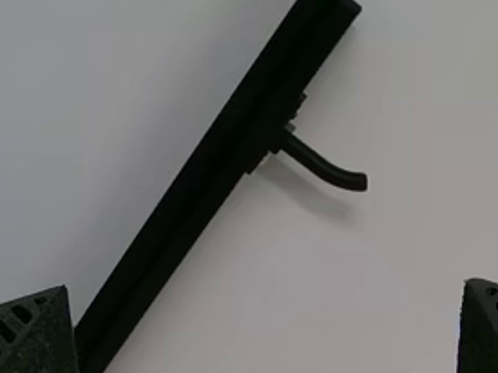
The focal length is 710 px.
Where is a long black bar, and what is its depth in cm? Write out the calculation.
Position in the image: (267, 98)
Edges: (175, 181), (218, 211)
Span in pixels = √((218 − 175)² + (211 − 181)²) = 52 px
Physical span ≈ 4.0 cm
Depth = focal length × physical span / span in pixels = 710 × 4.0 / 52 = 54.6 cm
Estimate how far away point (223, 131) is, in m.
0.512
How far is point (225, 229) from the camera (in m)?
0.586
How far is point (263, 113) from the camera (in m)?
0.509
